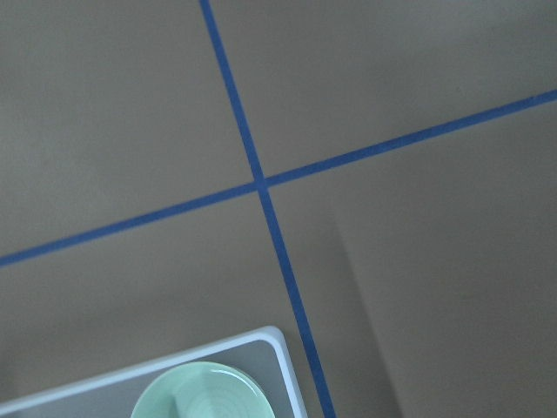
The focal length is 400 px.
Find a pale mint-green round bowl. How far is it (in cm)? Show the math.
Location: (200, 389)
Opposite edges: (145, 389), (260, 389)
Size in pixels = 260 − 145 = 115 px
Physical size ≈ 10.0 cm
Depth = focal length × physical size / size in pixels = 400 × 10.0 / 115 = 34.8 cm
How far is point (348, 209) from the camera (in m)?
0.372
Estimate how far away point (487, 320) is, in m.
0.349
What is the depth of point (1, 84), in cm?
42.1
